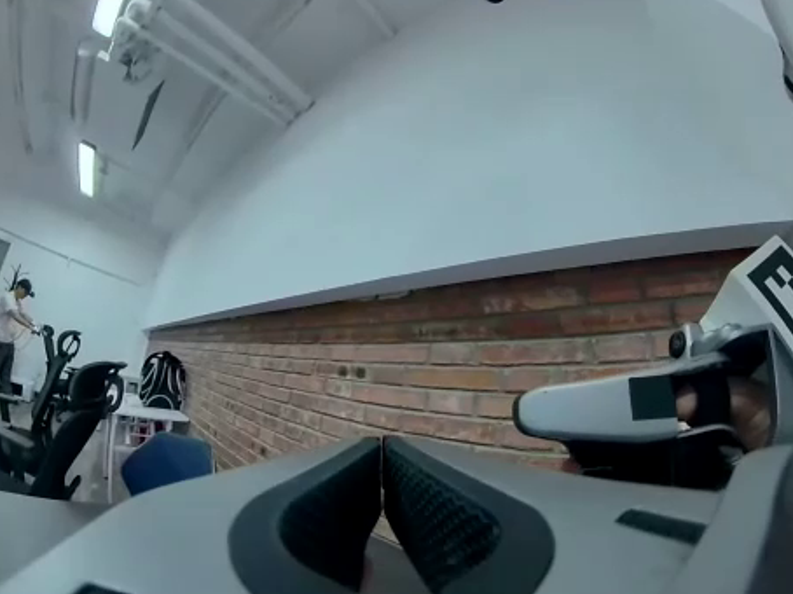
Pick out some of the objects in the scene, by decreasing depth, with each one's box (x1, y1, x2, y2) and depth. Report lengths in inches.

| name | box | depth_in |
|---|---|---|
| black backpack | [140, 351, 187, 411] | 62.6 |
| blue chair | [121, 432, 213, 496] | 34.0 |

